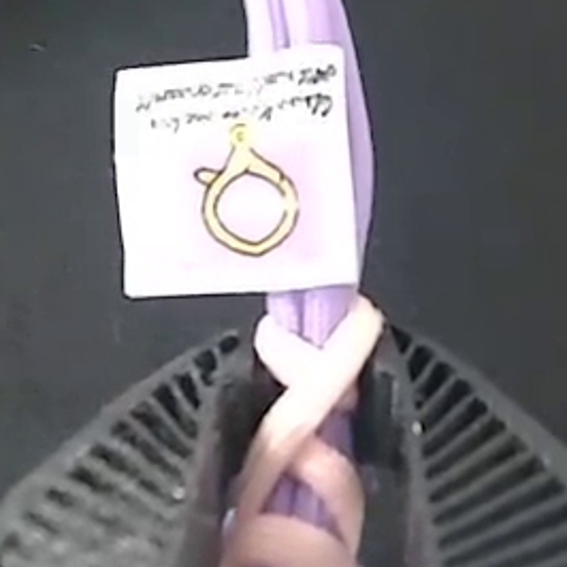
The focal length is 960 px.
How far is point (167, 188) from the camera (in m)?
0.129
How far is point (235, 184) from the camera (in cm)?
12.7
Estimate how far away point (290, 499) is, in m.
0.121
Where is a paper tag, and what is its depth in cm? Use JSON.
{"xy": [233, 150], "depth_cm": 12.8}
